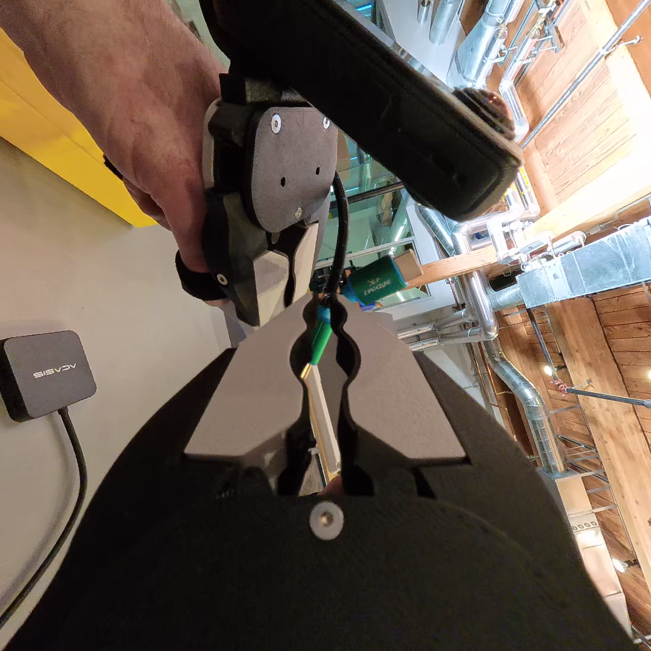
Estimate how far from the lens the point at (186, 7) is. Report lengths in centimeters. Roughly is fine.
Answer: Roughly 367cm from the viewpoint.
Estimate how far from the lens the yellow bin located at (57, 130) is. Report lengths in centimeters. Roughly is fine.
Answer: Roughly 25cm from the viewpoint.
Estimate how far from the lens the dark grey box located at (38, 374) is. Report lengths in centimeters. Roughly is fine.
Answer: Roughly 21cm from the viewpoint.
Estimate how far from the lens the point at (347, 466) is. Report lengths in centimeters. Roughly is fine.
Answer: Roughly 11cm from the viewpoint.
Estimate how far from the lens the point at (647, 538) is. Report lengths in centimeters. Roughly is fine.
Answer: Roughly 265cm from the viewpoint.
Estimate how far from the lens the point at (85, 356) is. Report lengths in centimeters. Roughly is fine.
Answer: Roughly 27cm from the viewpoint.
